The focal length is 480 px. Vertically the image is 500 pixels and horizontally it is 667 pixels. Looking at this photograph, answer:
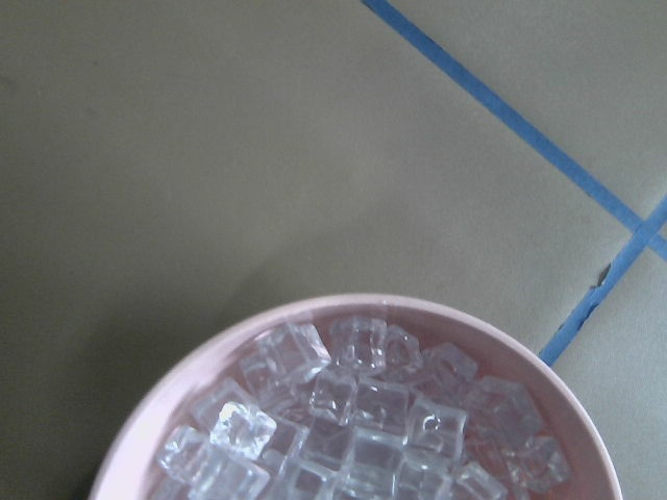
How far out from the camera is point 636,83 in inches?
11.37

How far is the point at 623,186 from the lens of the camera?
28.6 centimetres

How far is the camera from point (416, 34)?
11.15 inches

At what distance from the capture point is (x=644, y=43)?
0.952 feet

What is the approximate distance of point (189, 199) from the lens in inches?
10.73

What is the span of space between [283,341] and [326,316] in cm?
2.2

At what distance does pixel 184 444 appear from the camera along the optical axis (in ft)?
0.70

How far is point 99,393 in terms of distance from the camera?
267 mm

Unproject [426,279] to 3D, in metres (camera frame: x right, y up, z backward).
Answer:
(0.053, -0.018, -0.278)

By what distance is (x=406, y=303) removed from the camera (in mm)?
177

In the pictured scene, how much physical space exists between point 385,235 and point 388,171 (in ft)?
0.12

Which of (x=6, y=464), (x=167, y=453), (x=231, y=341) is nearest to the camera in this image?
(x=231, y=341)

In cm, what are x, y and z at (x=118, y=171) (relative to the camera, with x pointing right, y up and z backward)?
(-12.2, 4.3, -27.1)

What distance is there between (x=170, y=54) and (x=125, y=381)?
18.6 cm

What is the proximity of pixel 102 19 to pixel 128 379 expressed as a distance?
204mm

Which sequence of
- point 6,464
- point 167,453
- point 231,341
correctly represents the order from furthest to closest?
1. point 6,464
2. point 167,453
3. point 231,341

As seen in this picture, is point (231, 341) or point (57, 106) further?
point (57, 106)

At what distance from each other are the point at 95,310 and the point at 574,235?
27.8cm

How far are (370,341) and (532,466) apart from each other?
3.50 inches

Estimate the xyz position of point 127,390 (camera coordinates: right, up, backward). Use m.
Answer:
(-0.115, -0.079, -0.268)

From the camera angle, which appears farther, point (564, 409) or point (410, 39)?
point (410, 39)

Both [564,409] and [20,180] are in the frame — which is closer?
[564,409]

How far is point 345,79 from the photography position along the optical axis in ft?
0.92
